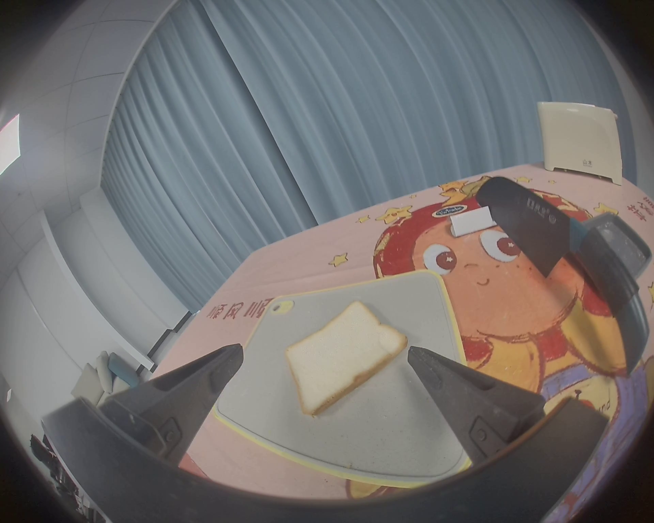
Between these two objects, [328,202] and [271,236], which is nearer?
[328,202]

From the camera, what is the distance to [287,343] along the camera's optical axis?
7.69 inches

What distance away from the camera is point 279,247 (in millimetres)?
536

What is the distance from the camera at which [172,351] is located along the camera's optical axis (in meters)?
0.305

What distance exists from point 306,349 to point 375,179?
89.4 cm

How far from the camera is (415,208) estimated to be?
332 mm

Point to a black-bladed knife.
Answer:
(528,221)

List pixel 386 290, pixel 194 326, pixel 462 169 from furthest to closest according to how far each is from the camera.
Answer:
1. pixel 462 169
2. pixel 194 326
3. pixel 386 290

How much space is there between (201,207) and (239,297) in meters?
1.282

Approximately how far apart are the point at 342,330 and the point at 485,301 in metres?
0.139

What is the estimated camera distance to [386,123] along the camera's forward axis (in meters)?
0.663

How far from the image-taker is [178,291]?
2282 millimetres

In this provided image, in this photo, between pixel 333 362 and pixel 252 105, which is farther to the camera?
pixel 252 105

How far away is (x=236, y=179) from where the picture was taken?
102.1 cm

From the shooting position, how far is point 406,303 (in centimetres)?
16.8

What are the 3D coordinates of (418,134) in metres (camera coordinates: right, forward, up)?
(0.425, 0.651, 0.584)

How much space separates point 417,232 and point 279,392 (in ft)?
0.937

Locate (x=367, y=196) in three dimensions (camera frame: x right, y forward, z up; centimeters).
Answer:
(22.5, 92.7, 35.3)
